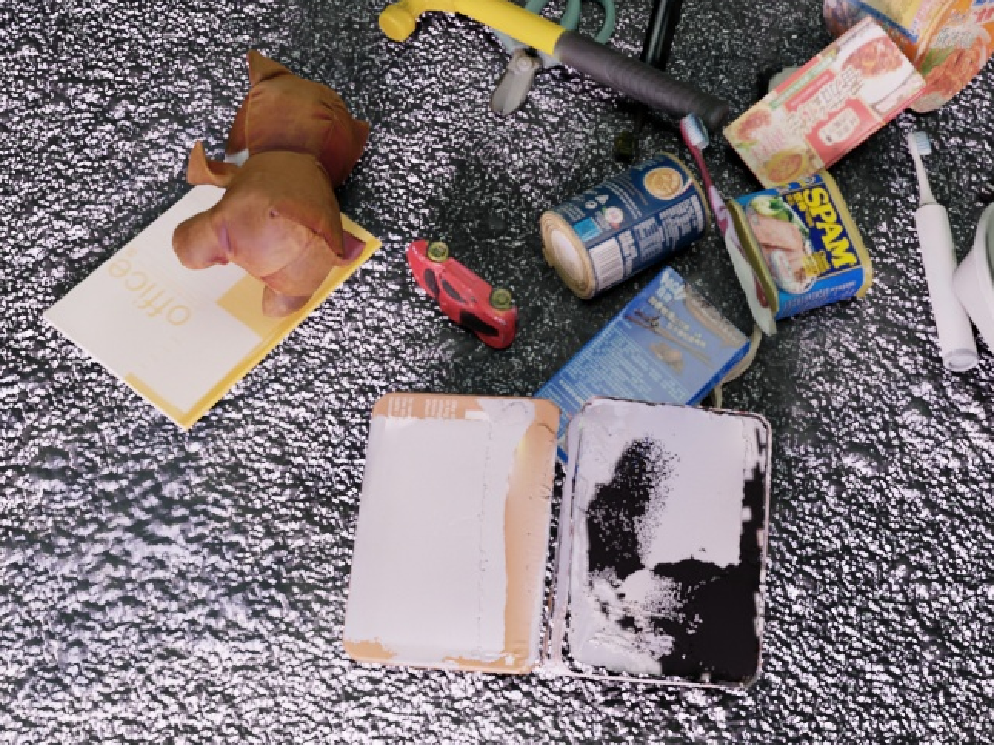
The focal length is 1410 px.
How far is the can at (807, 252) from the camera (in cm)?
109.1
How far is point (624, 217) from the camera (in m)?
1.042
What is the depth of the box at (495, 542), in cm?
91.4
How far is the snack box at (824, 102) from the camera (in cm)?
113.8
